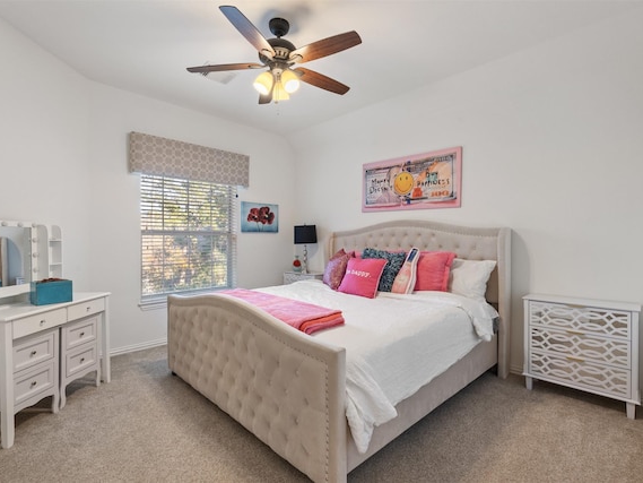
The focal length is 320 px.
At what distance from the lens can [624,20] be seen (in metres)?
2.30

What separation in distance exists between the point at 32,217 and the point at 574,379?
14.3 feet

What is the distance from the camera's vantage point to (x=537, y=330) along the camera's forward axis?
2621 mm

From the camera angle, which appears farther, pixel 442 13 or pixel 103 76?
pixel 103 76

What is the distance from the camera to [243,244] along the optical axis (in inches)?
173

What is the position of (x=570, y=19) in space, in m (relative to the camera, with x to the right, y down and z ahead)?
(1.74, -1.56, 2.33)

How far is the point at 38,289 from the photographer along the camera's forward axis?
7.18ft

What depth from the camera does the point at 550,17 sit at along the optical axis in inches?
90.2

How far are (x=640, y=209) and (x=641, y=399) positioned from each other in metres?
1.35

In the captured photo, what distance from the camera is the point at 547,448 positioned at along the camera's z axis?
1913mm

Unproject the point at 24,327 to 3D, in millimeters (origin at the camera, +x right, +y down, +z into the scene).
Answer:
(-1849, 534, 1949)

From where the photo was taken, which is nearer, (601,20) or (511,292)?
(601,20)

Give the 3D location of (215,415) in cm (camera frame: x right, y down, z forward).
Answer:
(-73, 119, 219)

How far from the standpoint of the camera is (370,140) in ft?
13.3

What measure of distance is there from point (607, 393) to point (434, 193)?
2.10 meters

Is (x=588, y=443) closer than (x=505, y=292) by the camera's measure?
Yes

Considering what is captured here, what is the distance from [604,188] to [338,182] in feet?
8.94

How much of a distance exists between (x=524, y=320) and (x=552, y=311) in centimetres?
21

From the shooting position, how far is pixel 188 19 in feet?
7.34

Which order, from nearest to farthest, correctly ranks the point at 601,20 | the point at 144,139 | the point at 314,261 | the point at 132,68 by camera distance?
the point at 601,20, the point at 132,68, the point at 144,139, the point at 314,261

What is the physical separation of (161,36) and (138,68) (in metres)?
0.65

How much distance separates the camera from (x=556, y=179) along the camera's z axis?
9.00 feet

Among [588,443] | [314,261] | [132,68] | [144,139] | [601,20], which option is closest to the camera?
[588,443]
